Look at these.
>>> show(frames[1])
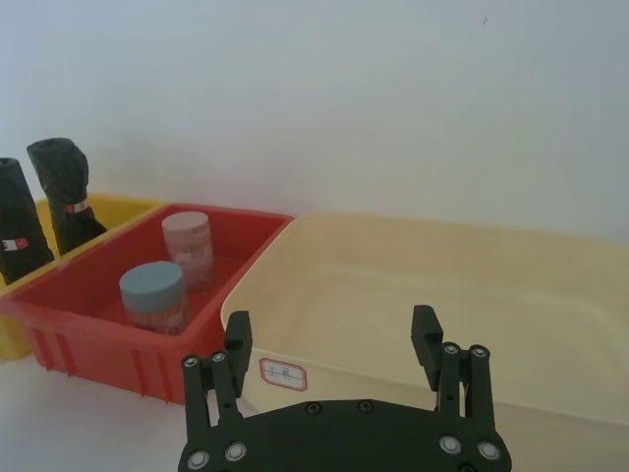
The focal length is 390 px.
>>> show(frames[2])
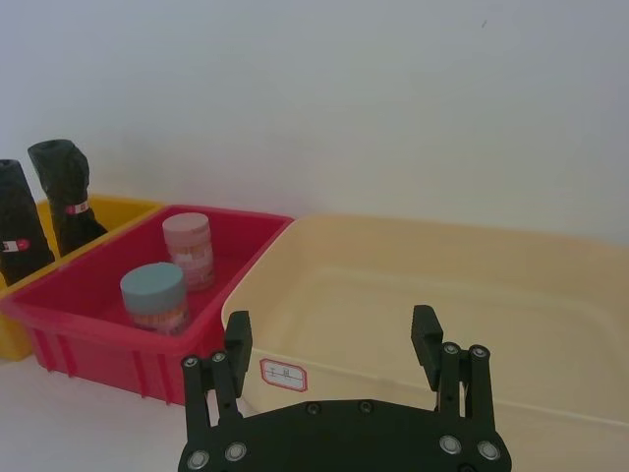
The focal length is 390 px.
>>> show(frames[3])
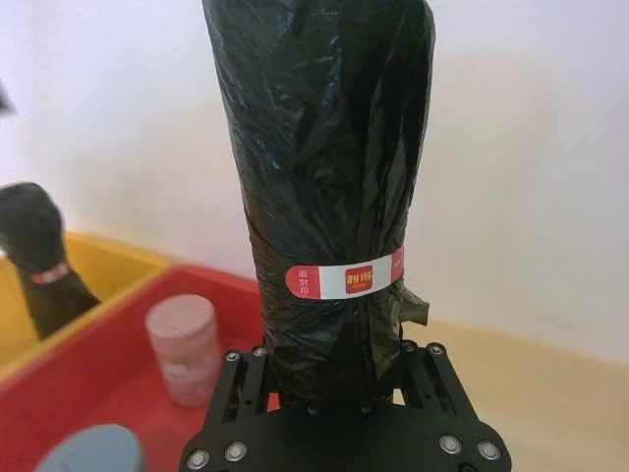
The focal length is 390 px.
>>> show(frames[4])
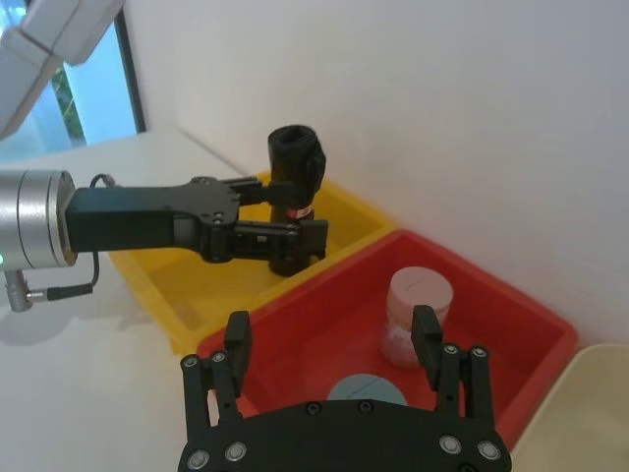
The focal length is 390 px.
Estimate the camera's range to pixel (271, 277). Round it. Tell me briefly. I'd say 42 cm.
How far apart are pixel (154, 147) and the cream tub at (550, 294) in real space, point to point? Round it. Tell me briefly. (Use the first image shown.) That's roughly 50 cm.
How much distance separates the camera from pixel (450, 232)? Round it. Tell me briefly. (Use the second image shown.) About 43 cm from the camera.
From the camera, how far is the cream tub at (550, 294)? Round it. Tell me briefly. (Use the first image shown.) The cream tub at (550, 294) sits about 41 cm away.
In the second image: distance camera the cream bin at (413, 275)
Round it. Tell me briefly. Maybe 45 cm.
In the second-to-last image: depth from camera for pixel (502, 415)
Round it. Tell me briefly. That's 30 cm.
